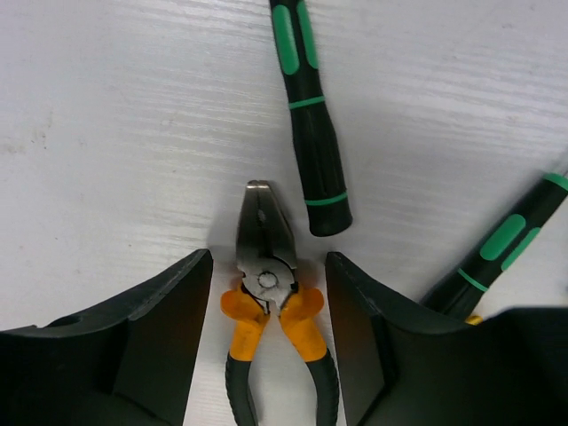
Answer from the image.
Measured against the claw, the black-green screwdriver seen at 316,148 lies right.
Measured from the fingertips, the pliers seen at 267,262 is 8 millimeters away.
